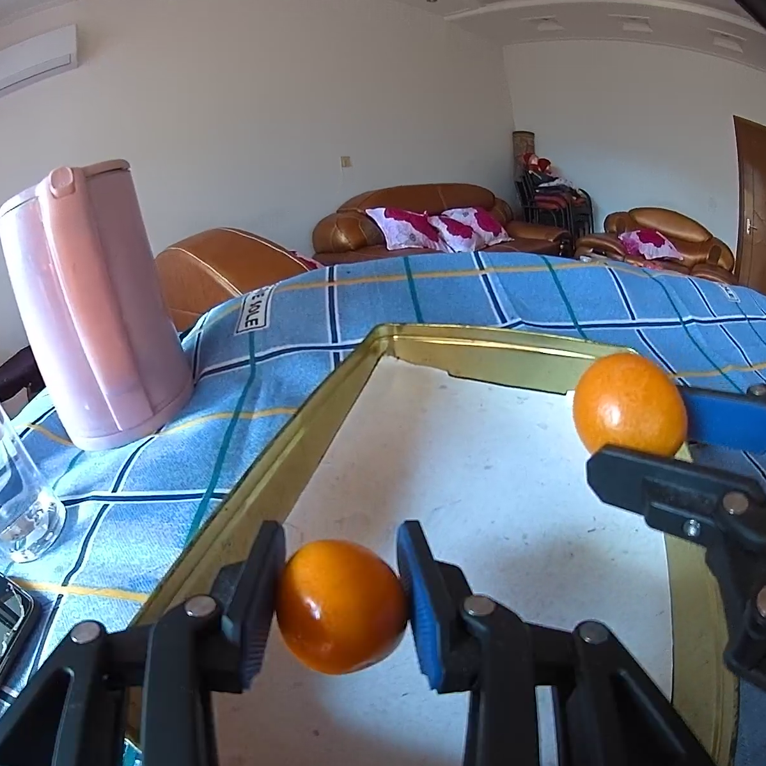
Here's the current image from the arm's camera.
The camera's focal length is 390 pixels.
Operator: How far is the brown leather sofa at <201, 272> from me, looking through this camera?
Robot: 113.8 cm.
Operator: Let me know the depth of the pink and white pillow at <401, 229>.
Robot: 213.9 cm.
